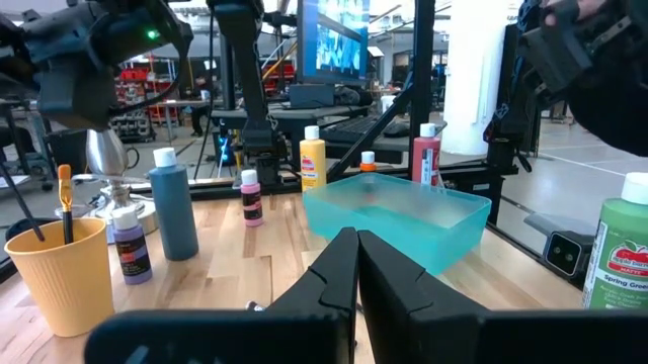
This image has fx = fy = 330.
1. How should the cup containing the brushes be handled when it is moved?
It should be gripped gently by its sides and kept upright so that the brushes do not fall out.
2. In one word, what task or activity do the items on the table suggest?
Painting
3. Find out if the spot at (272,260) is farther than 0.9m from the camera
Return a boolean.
false
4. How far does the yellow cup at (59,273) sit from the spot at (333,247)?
The distance is about 0.358m.
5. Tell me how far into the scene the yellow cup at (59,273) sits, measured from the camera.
About 0.320m from the camera.
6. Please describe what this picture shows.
A dark robotic gripper extends over a wooden table holding several paint bottles, a teal translucent tray and a light orange cup containing brushes, with robotic equipment and a monitor in a workshop behind.
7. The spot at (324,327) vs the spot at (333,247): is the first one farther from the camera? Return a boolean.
false
